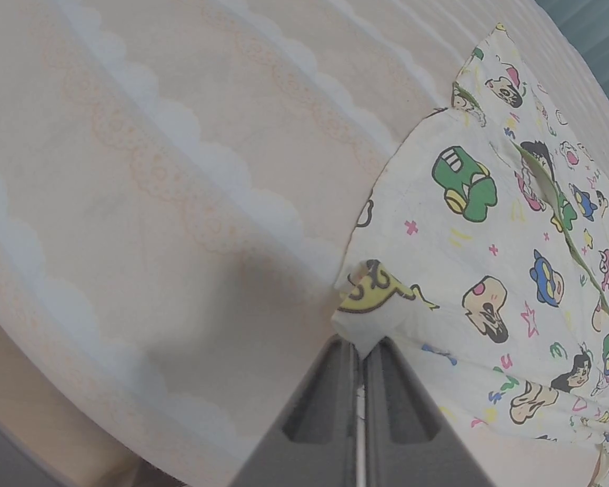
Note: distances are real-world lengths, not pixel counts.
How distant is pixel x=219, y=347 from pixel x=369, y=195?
Roughly 9.1 centimeters.
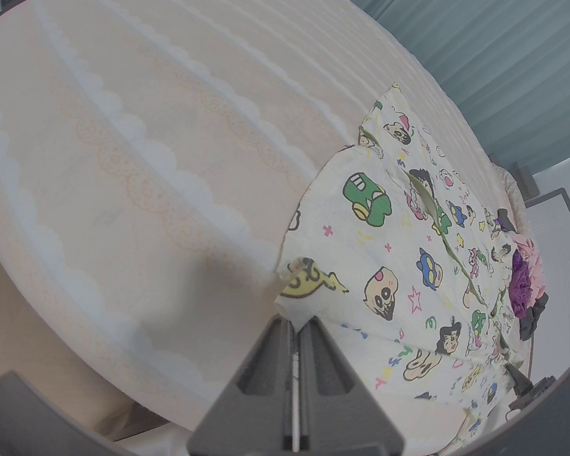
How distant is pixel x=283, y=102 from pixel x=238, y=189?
Roughly 10.2 centimeters.
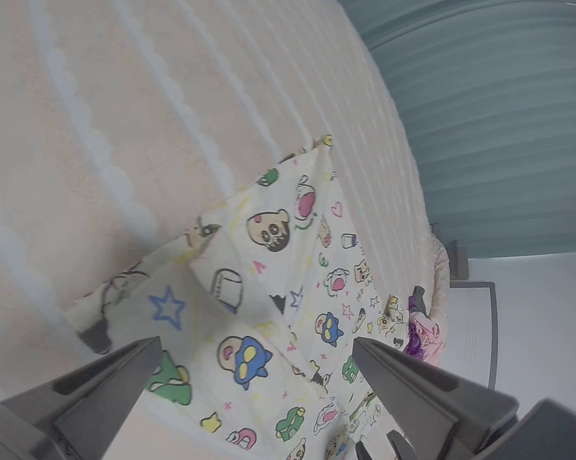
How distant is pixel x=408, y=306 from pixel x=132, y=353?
Roughly 76.1 centimeters.
